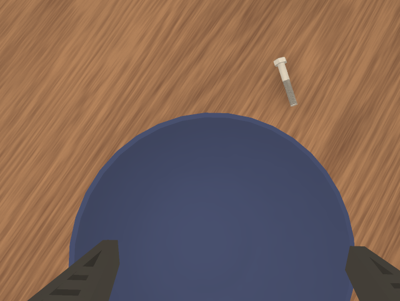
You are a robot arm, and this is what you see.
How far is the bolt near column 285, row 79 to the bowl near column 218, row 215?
It comes to 12.1 cm.

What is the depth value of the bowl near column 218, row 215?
The bowl near column 218, row 215 sits about 26.4 cm away.

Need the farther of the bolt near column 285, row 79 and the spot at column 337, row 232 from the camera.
That would be the bolt near column 285, row 79.

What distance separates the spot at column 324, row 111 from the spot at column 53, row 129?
Approximately 21.6 cm.

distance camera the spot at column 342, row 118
About 28.9 cm.

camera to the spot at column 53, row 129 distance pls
Roughly 26.4 cm from the viewpoint.

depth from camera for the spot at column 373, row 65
Maybe 29.9 cm.

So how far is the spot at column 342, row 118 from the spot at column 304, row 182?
Just about 8.4 cm.

